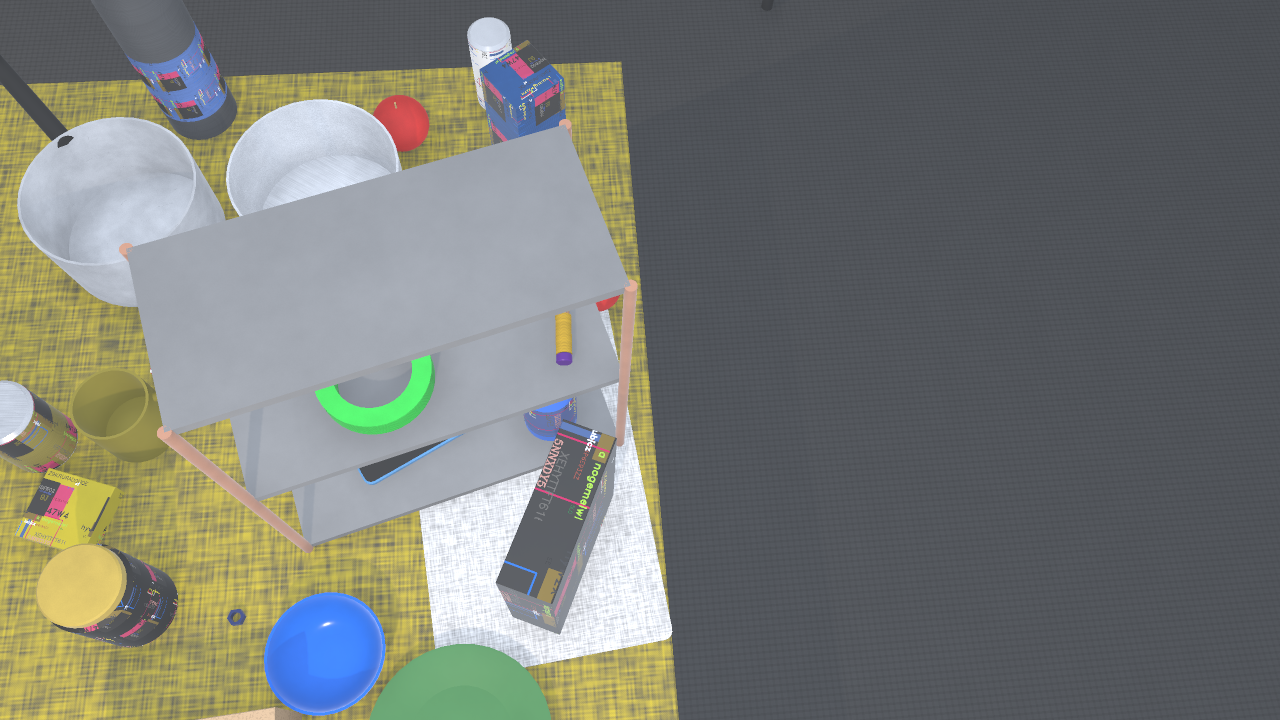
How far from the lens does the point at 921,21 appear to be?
2.50 metres

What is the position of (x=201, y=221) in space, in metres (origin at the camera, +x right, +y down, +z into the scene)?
(-0.522, -0.165, 1.214)

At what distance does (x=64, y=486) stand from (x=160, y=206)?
1.233 ft

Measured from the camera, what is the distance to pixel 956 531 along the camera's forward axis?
2014mm

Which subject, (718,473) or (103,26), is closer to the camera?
(718,473)

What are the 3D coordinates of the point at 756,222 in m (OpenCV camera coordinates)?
(0.258, -0.305, 2.263)

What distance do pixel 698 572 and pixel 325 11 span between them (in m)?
1.58

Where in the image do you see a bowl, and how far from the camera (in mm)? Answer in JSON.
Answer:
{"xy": [324, 654], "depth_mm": 1102}

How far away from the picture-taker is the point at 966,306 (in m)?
2.20

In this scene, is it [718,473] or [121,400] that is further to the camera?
[718,473]

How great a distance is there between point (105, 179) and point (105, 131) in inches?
3.40

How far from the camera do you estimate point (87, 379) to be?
1.12 m

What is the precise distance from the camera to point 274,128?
1.25 m

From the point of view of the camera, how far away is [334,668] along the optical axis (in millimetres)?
1097

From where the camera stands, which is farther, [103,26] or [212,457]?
[103,26]

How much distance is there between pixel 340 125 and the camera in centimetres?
128.2

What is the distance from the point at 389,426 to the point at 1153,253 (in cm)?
192.4

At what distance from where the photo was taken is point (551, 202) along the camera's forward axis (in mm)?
853
